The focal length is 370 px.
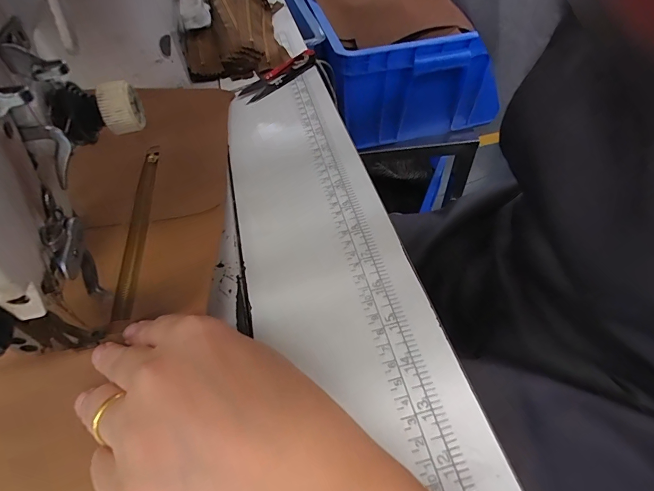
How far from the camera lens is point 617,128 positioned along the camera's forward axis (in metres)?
0.19

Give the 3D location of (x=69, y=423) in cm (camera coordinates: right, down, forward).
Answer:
(-13.6, 9.4, 19.5)

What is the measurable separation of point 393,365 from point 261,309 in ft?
0.29

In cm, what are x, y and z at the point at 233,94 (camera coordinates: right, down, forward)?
(-9.9, -15.9, 38.8)

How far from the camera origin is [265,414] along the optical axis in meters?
0.14

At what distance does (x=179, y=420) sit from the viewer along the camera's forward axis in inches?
5.25

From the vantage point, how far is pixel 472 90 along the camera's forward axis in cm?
68.5

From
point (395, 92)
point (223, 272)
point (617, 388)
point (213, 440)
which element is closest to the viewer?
point (213, 440)

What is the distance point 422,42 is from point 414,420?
1.951 ft

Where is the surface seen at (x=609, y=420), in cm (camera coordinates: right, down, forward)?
(19.3, 11.9, 25.1)

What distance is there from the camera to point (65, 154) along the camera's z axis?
0.475 ft

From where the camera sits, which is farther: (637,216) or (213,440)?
(637,216)

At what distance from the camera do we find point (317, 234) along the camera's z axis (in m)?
0.27

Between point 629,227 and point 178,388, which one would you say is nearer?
point 178,388

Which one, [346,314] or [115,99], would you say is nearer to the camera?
[115,99]

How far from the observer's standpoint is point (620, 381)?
284mm

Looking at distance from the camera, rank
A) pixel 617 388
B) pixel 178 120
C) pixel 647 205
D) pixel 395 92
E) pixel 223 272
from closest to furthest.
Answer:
pixel 647 205 → pixel 223 272 → pixel 617 388 → pixel 178 120 → pixel 395 92

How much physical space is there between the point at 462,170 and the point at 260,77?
535 mm

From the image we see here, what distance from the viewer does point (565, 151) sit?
9.14 inches

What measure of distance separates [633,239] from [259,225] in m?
0.23

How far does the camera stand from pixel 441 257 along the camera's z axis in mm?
464

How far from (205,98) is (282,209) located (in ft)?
0.57

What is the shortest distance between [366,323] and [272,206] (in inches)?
4.87
